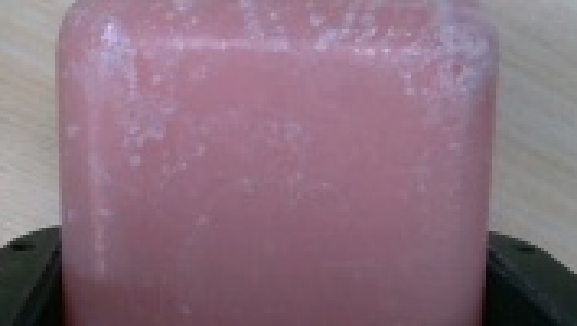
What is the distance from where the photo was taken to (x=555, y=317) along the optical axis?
7.5cm

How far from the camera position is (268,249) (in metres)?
0.076

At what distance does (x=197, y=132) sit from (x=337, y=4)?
0.78 inches

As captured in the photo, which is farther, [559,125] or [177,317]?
[559,125]

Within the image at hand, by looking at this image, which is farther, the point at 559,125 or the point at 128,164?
the point at 559,125

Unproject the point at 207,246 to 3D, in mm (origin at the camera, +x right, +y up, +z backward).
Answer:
(-9, -9, -75)

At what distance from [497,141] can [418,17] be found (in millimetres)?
74

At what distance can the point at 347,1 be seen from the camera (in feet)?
0.254

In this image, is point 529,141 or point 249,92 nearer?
point 249,92

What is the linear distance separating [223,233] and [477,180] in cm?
2.8

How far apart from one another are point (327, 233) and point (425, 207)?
0.011m

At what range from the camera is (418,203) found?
77 mm

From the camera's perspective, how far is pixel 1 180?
14.1cm

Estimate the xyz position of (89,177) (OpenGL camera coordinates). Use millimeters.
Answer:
(-21, -2, -74)

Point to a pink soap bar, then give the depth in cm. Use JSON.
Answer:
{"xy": [272, 317], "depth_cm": 7.6}

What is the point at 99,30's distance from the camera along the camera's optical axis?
73 mm

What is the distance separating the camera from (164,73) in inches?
2.90

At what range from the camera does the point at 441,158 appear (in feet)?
0.253
